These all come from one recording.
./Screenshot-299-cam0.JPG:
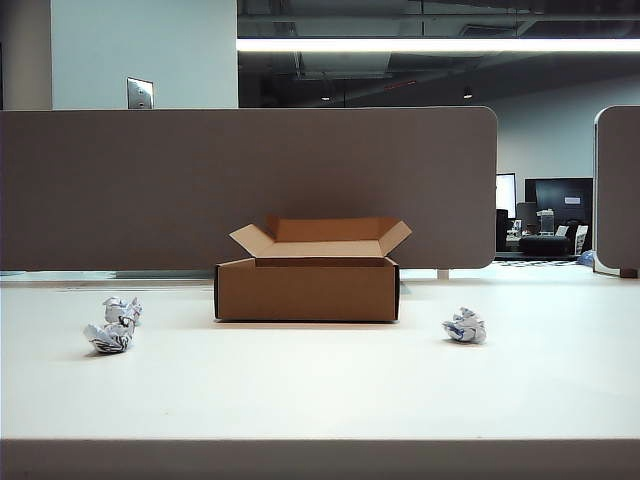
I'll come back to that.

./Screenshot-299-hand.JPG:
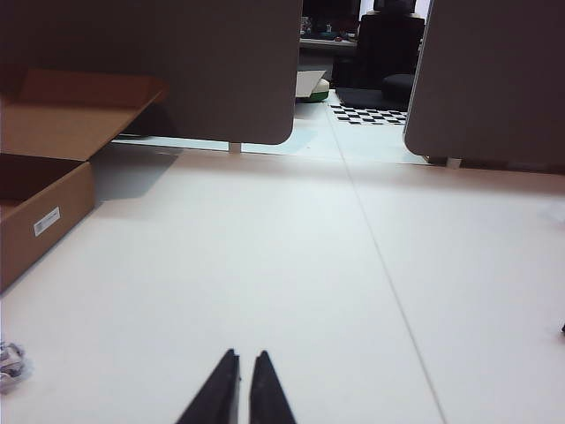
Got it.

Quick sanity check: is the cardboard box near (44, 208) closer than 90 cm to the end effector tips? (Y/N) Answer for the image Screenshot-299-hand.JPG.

Y

